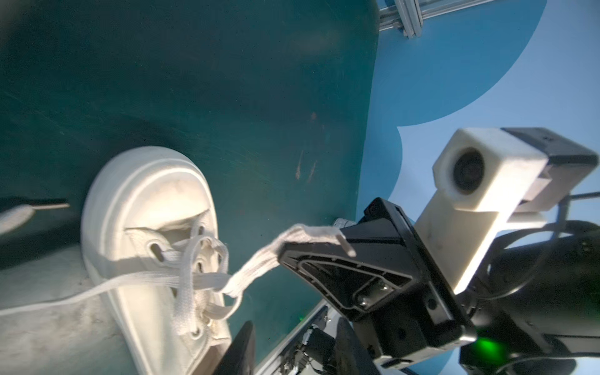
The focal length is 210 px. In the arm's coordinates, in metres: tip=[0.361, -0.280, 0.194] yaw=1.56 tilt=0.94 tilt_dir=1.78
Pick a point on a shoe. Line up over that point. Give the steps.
Shoe: pixel (148, 206)
Spot straight below the gripper: (162, 240)
Gap right in the picture ~ -0.003 m
Gap up in the picture ~ 0.027 m
Picture right, in the arm's axes = (cos(yaw), sin(yaw)) = (cos(1.56), sin(1.56)) = (0.011, 1.000)
Picture up, in the arm's axes = (-sin(yaw), cos(yaw)) = (-1.000, 0.011)
Move = gap right * picture right + gap up * picture up = -0.003 * (0.011, 1.000) + 0.027 * (-1.000, 0.011) = (-0.027, -0.003) m
New position = tip + move = (0.361, -0.280) + (-0.027, -0.003) = (0.334, -0.283) m
Length of the move = sqrt((-0.027)**2 + (-0.003)**2) = 0.027 m
Lined up before moving (within 0.02 m)? 0.027 >= 0.02, so no
